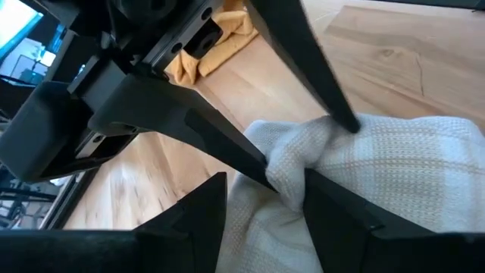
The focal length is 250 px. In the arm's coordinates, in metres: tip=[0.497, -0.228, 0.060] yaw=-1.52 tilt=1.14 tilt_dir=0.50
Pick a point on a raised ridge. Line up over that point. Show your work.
Raised ridge: at (292, 171)
Going straight down, the gripper lands at: (267, 181)
Error right in the picture ≈ 0.014 m
Error up in the picture ≈ 0.000 m
Picture right, in the arm's axes = (cos(yaw), sin(yaw)) = (cos(-1.52), sin(-1.52)) = (0.051, -0.999)
Picture up, in the arm's axes = (-sin(yaw), cos(yaw)) = (0.999, 0.051)
Move = error right · picture right + error up · picture up = 0.014 · (0.051, -0.999) + 0.000 · (0.999, 0.051) = (0.001, -0.014) m
New position = tip + move = (0.497, -0.228) + (0.001, -0.014) = (0.498, -0.242) m
Distance to move = √(0.001² + (-0.014)²) = 0.014 m
Lined up before the move (within 0.02 m)? 0.014 < 0.02, so yes
